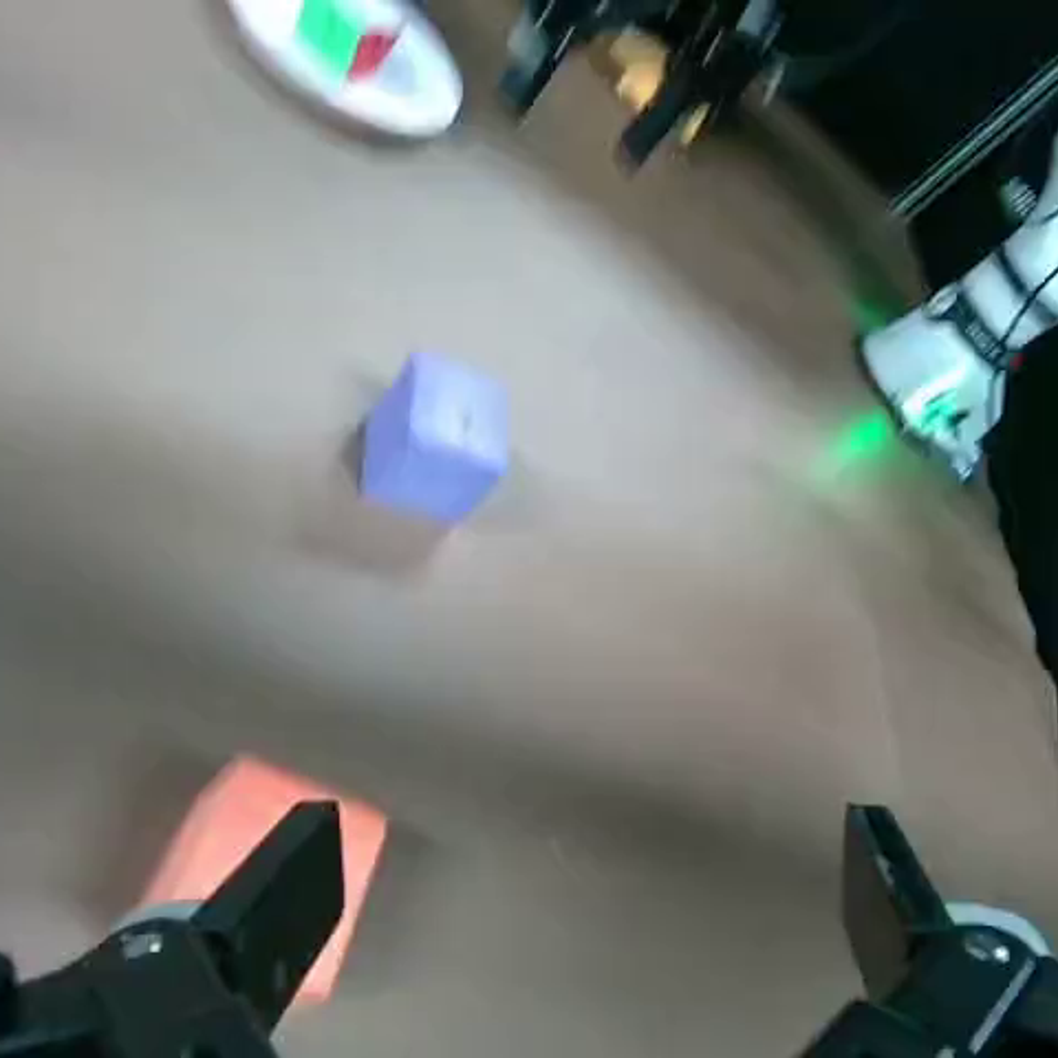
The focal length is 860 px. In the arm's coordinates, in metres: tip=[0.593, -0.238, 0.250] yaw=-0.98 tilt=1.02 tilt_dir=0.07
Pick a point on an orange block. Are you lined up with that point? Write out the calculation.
Orange block: pixel (239, 812)
Going straight down, the gripper lands at: (199, 1031)
Error right in the image ≈ -0.021 m, ignoring height (the point only appears right of the landing spot because of the viewpoint)
Error up in the image ≈ 0.058 m
Image right, in the arm's axes = (cos(yaw), sin(yaw)) = (cos(-0.98), sin(-0.98)) = (0.557, -0.830)
Image up, in the arm's axes = (-sin(yaw), cos(yaw)) = (0.830, 0.557)
Move = error right × image right + error up × image up = -0.021 × (0.557, -0.830) + 0.058 × (0.830, 0.557) = (0.036, 0.050) m
New position = tip + move = (0.593, -0.238) + (0.036, 0.050) = (0.629, -0.188) m
Distance to move = √(0.036² + 0.050²) = 0.062 m
Lined up (within 0.02 m)? 0.062 ≥ 0.02, so no
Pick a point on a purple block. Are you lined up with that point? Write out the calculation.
Purple block: pixel (437, 437)
Going straight down, the gripper lands at: (199, 1031)
Error right in the image ≈ 0.015 m
Error up in the image ≈ 0.268 m
Image right, in the arm's axes = (cos(yaw), sin(yaw)) = (cos(-0.98), sin(-0.98)) = (0.557, -0.830)
Image up, in the arm's axes = (-sin(yaw), cos(yaw)) = (0.830, 0.557)
Move = error right × image right + error up × image up = 0.015 × (0.557, -0.830) + 0.268 × (0.830, 0.557) = (0.231, 0.137) m
New position = tip + move = (0.593, -0.238) + (0.231, 0.137) = (0.824, -0.101) m
Distance to move = √(0.231² + 0.137²) = 0.269 m
Lined up (within 0.02 m)? 0.269 ≥ 0.02, so no
